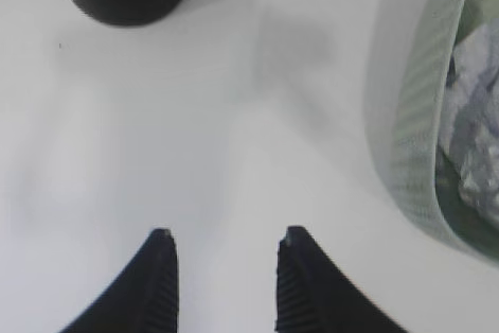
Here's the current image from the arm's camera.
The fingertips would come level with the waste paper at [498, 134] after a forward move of 14 cm.
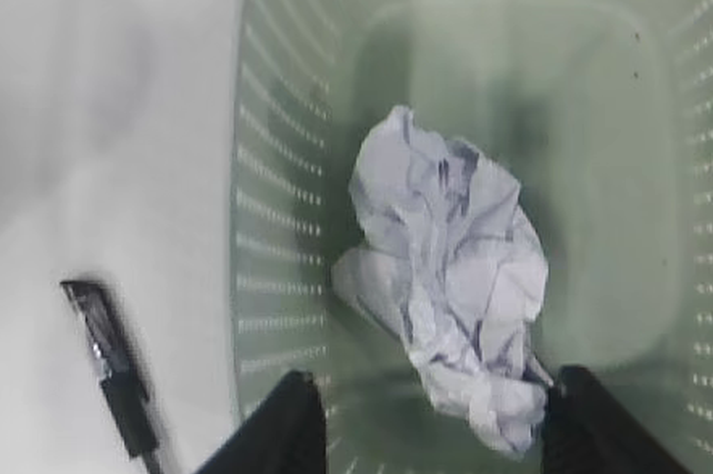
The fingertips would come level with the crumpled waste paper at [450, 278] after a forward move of 11 cm.
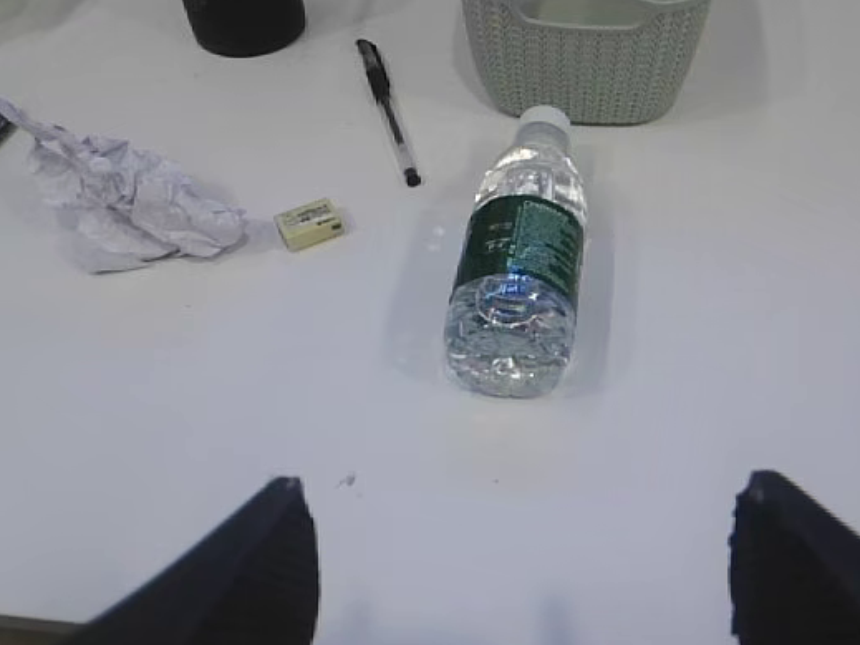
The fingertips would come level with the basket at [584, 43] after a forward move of 39 cm.
